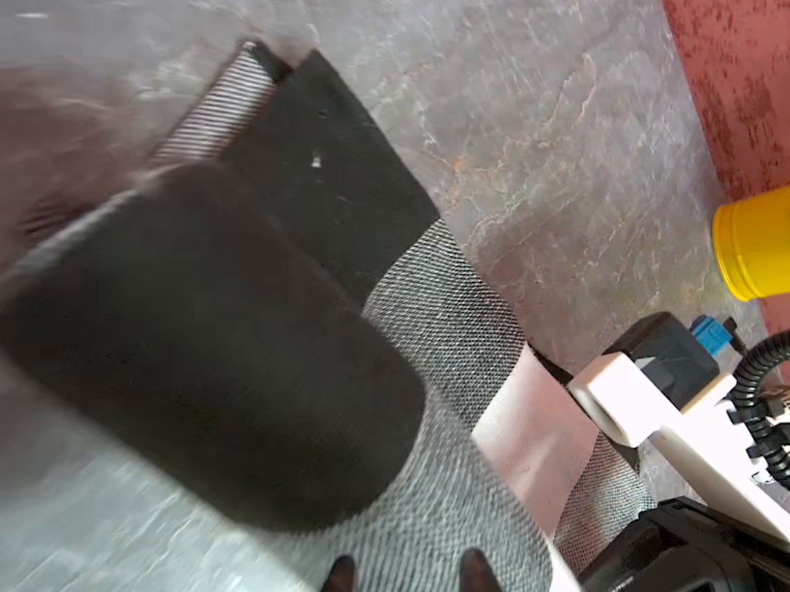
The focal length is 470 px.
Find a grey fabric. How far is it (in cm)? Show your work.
Pixel: (449, 324)
Opposite edges: (396, 260), (506, 378)
Size in pixels = sqrt((506 - 396)**2 + (378 - 260)**2) = 161 px
Real size ~ 8.1 cm
Distance = focal length * real size / size in pixels = 470 * 8.1 / 161 = 23.6 cm
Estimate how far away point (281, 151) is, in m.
0.194
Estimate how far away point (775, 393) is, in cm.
42.3
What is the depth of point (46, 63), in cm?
15.3
